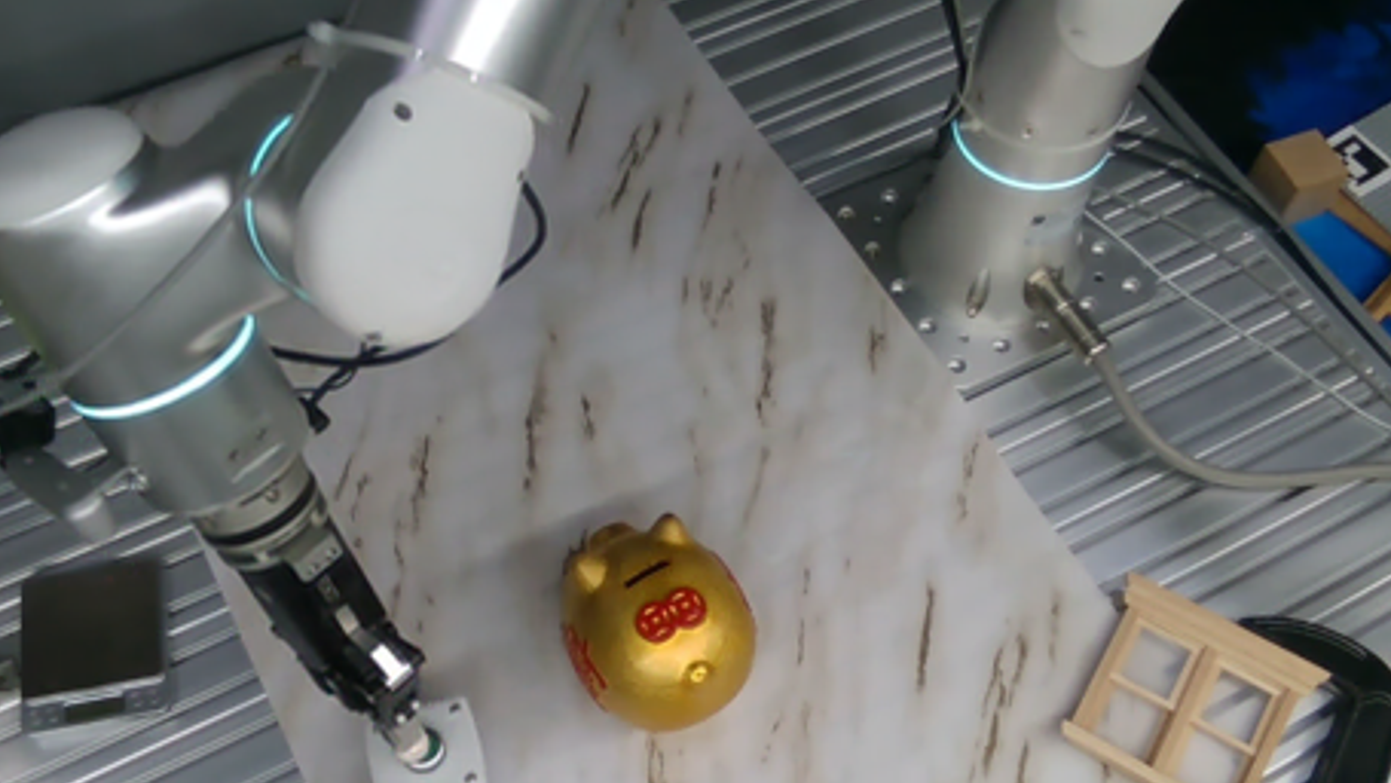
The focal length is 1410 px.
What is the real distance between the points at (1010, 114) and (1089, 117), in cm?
5.6
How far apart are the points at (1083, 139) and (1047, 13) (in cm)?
12.0
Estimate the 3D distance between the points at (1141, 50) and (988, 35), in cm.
10.7
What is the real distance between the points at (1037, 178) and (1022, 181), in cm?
1.1
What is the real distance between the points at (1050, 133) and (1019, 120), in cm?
2.4
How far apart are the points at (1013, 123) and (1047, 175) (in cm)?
5.7
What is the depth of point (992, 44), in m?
1.008
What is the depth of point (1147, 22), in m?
0.943
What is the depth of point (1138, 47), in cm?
96.6
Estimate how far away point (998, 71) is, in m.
1.011
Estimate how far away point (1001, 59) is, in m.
1.002
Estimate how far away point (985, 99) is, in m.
1.037
